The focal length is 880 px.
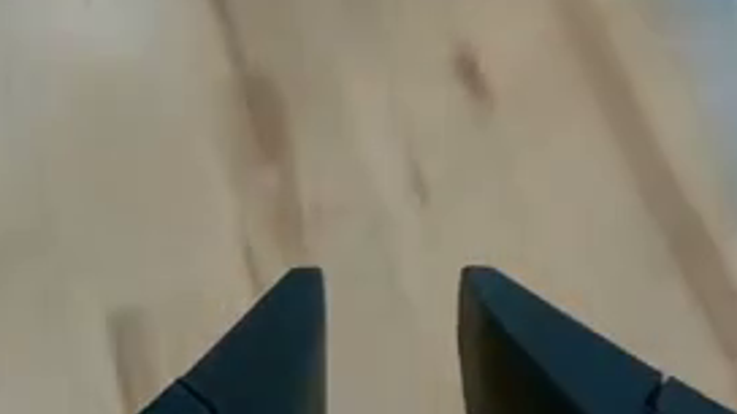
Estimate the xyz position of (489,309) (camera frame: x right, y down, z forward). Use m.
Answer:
(0.013, 0.011, 0.096)

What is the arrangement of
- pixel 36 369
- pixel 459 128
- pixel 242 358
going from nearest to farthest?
pixel 242 358, pixel 36 369, pixel 459 128

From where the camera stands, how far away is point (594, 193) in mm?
268

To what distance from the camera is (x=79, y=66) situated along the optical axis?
0.278 metres

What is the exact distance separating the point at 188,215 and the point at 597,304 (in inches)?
4.79

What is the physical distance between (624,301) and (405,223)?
66 millimetres

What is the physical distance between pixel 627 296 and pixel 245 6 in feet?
0.490

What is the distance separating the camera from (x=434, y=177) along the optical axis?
26.8 centimetres

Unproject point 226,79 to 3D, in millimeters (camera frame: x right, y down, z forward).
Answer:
(-45, -41, 277)

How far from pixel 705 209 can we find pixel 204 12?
0.168m

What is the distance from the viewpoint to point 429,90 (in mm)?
278

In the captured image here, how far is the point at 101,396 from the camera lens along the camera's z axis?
0.800 ft

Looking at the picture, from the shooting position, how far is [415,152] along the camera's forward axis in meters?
0.271

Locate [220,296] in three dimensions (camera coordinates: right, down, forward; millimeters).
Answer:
(-43, 25, 254)

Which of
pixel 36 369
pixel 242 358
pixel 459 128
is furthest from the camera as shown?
pixel 459 128

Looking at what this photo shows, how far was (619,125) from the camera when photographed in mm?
275

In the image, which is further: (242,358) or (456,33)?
(456,33)

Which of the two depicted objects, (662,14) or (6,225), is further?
(662,14)

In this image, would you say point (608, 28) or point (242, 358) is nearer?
point (242, 358)

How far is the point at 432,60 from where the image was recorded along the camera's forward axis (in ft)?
0.922

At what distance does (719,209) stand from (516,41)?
0.263 ft

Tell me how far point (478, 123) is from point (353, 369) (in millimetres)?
85

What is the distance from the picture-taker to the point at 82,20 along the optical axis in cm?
28.4
